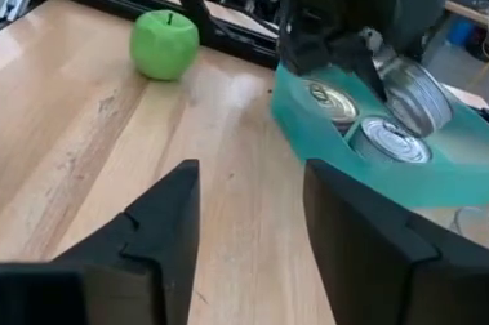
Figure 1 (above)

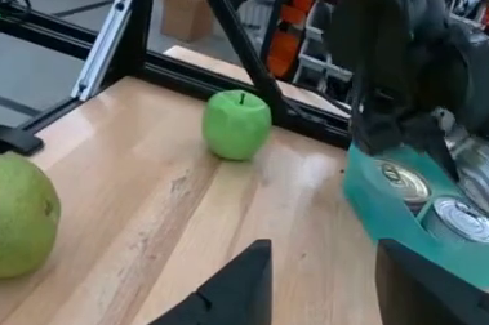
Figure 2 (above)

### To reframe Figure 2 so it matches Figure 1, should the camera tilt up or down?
down

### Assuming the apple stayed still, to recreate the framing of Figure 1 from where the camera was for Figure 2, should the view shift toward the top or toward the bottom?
toward the bottom

